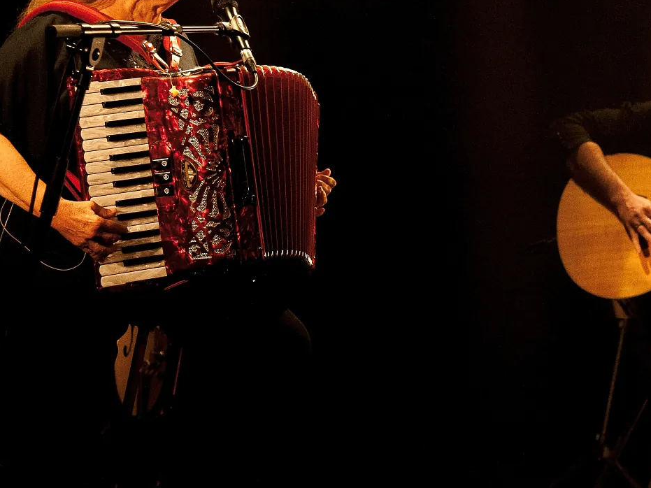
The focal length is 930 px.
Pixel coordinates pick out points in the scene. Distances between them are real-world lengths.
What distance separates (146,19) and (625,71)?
6.83 ft

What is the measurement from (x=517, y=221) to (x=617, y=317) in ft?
2.33

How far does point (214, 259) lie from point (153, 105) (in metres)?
0.37

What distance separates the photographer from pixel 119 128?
2.11 meters

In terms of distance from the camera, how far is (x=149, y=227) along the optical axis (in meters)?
2.13

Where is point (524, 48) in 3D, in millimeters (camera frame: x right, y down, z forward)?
(842, -828, 3862)

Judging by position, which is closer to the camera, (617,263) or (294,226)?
(294,226)

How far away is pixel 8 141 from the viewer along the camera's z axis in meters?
2.35

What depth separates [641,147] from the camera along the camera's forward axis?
11.5ft

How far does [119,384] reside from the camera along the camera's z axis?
2.71m

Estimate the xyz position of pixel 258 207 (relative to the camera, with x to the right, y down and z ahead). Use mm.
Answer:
(-158, -89, 2250)

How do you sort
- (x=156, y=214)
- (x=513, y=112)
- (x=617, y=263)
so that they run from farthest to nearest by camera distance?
(x=513, y=112)
(x=617, y=263)
(x=156, y=214)

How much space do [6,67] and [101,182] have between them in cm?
50

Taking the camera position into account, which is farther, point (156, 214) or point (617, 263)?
point (617, 263)

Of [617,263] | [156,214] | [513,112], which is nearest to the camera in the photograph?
[156,214]

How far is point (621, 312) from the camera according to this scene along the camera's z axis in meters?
3.31

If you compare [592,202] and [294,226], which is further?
[592,202]

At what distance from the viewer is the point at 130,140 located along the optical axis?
6.96 feet

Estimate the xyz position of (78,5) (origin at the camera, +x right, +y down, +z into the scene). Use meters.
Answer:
(-0.63, -0.62, 2.45)

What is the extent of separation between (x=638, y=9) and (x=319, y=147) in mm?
1475

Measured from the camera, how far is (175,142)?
2.15 meters

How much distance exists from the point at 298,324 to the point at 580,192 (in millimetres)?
1316

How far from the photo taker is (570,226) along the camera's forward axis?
345cm
